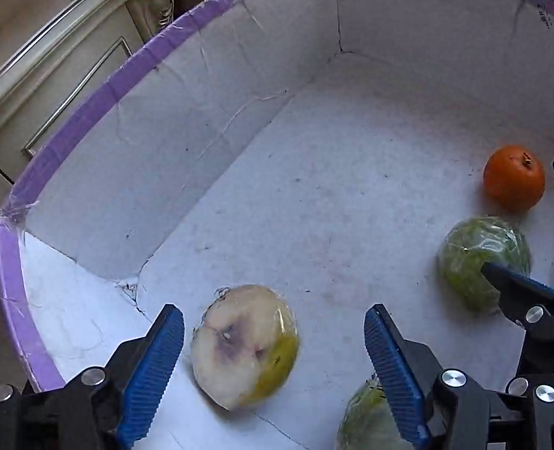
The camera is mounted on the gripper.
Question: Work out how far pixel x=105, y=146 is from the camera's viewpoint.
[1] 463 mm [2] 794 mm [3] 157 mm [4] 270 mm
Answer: [3]

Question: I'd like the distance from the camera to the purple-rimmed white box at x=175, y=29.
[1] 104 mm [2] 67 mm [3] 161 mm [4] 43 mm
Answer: [3]

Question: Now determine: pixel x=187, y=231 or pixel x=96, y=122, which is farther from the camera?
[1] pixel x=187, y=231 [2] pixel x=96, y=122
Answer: [1]

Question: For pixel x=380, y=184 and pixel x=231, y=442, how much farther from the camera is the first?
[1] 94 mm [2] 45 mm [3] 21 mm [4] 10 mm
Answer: [1]

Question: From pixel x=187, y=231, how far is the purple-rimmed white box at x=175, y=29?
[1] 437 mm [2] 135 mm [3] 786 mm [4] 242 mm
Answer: [2]

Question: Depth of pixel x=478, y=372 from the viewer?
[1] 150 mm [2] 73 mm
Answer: [1]

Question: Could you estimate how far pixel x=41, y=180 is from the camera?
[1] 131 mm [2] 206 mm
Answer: [1]

